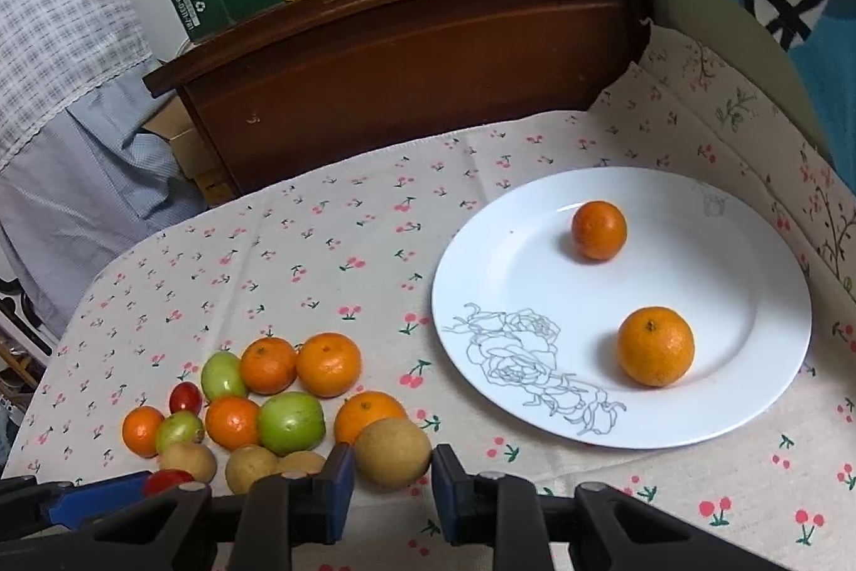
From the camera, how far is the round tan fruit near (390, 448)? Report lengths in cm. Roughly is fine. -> Roughly 14 centimeters
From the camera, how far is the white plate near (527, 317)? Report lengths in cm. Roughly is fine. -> Roughly 22 centimeters
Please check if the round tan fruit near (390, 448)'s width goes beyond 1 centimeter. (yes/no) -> Yes
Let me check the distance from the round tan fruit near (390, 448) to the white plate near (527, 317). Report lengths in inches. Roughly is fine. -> Roughly 5 inches
